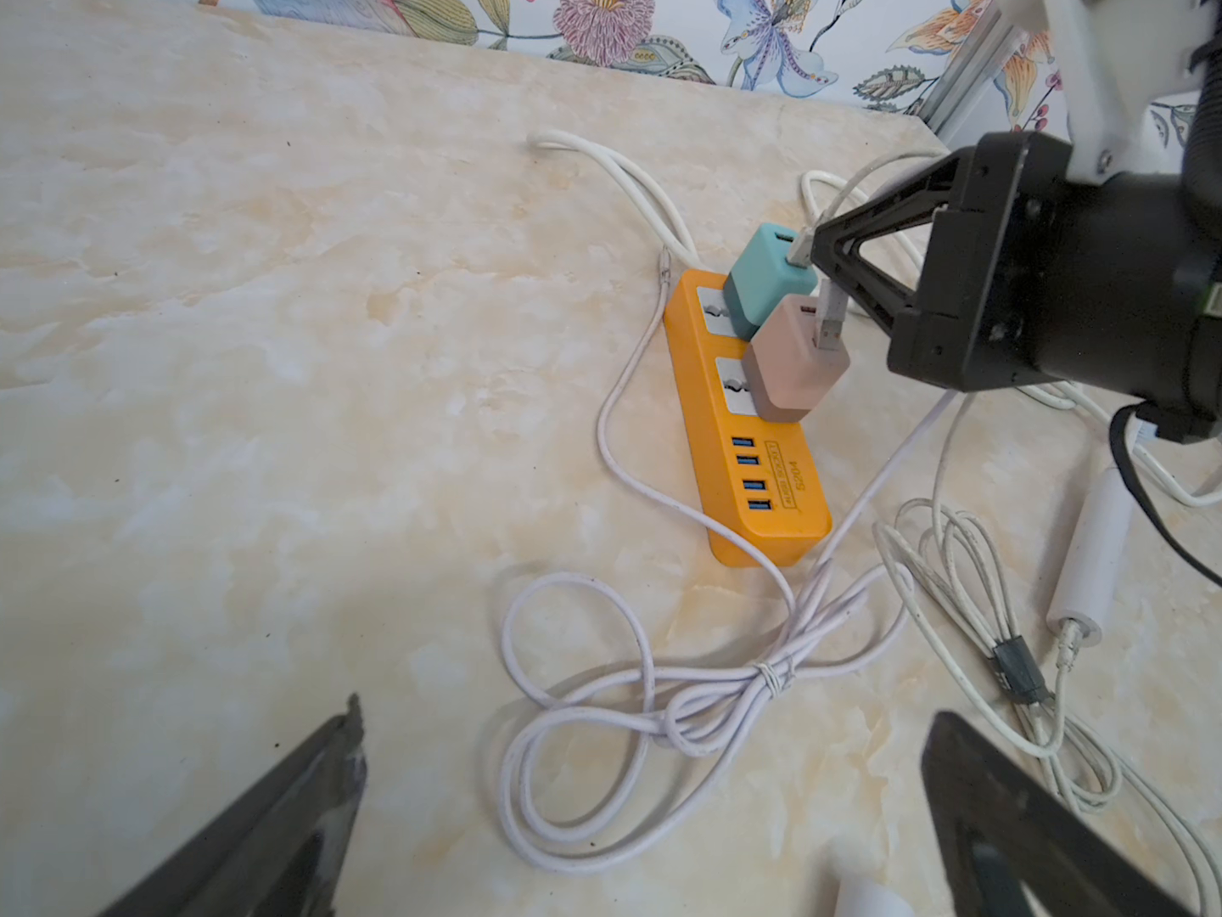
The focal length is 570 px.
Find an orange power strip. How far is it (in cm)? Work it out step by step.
Location: (753, 460)
Opposite edges: (689, 270), (784, 565)
Size in the image = √((784 − 689)² + (565 − 270)²) = 310 px
True size ≈ 15.9 cm
Depth = focal length × true size ÷ size in the image = 570 × 15.9 ÷ 310 = 29.2 cm
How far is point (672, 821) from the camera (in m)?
0.201
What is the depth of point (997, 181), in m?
0.145
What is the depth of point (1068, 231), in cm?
15.1
